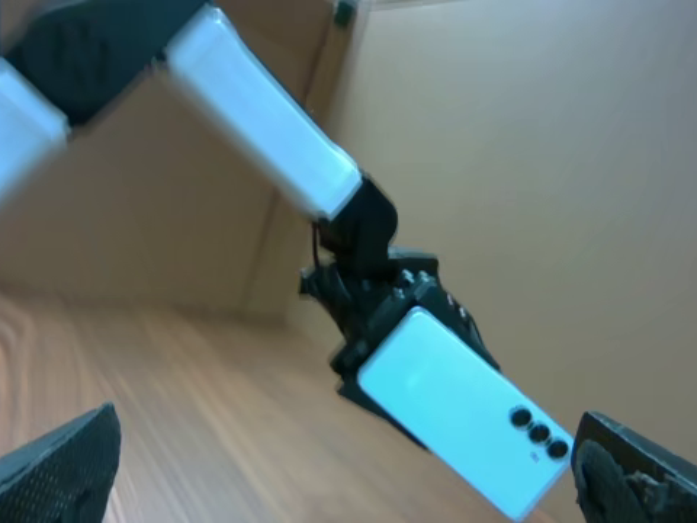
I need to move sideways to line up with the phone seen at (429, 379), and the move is 5.7 cm to the right.
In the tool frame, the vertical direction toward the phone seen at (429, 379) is down.
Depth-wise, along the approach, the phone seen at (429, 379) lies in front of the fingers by 19.9 cm.
